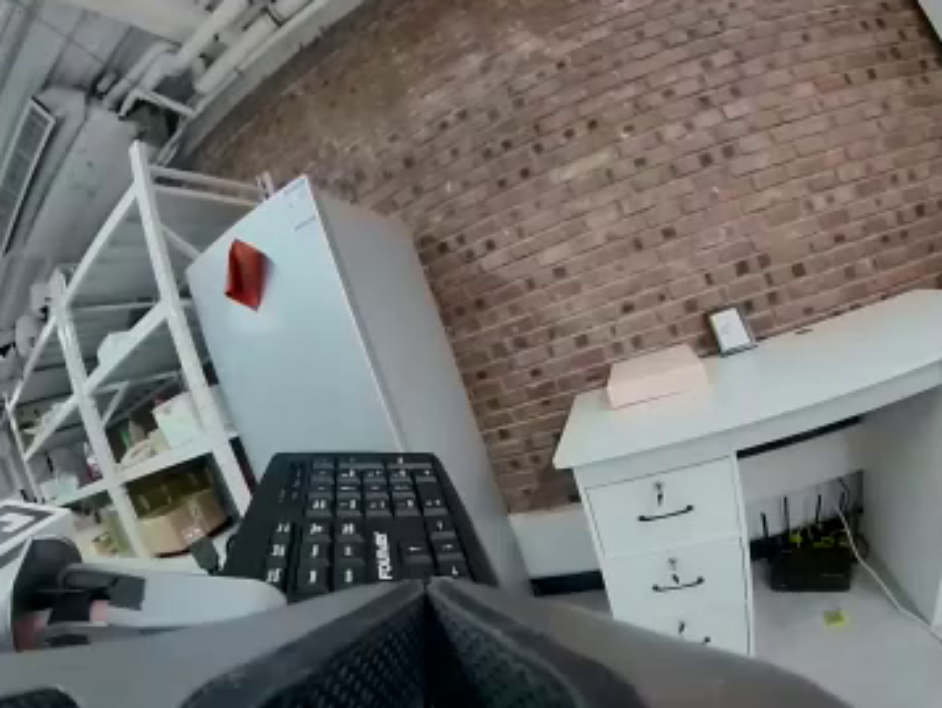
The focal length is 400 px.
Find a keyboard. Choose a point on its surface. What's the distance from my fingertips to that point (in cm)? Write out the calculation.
Where the fingertips would meet: at (402, 570), depth ~ 10.7 cm
Keyboard: at (332, 522), depth ~ 24.5 cm
Ahead = object depth - fingertip depth = 24.5 - 10.7 = 13.8 cm
Right of the fingertips ~ -5.4 cm
Down from the fingertips ~ 3.6 cm
Total distance = sqrt(ahead**2 + right**2 + down**2) = sqrt(13.8**2 + (-5.4)**2 + 3.6**2) = 15.2 cm
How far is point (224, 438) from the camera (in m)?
1.075
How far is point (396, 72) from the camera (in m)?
1.314
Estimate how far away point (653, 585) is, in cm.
77.2
